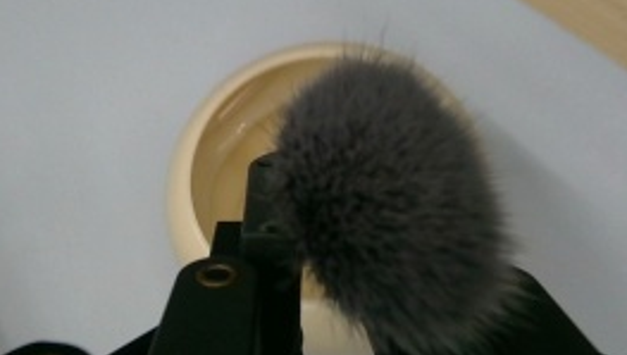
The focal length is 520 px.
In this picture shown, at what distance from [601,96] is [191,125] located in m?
0.203

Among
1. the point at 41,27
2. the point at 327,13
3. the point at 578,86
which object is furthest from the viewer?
the point at 41,27

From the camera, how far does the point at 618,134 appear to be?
0.253m

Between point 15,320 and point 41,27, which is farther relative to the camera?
point 41,27

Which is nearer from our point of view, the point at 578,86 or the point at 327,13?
the point at 578,86

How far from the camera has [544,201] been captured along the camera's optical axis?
0.805ft

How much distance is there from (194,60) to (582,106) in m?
0.206

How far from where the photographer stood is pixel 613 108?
0.848ft

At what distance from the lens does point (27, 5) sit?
0.331m

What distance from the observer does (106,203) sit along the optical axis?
0.272m

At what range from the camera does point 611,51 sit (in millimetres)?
296

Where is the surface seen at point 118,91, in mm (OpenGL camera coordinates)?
(-116, 51, -296)

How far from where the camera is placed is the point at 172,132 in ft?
0.925

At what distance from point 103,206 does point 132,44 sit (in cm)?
10.4

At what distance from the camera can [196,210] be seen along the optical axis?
0.157 meters

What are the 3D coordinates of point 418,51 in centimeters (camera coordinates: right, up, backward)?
(5.6, 6.8, -28.0)

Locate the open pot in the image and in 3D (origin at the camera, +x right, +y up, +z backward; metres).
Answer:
(227,156), at (-0.031, 0.008, -0.181)

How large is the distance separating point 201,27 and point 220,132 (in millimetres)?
155
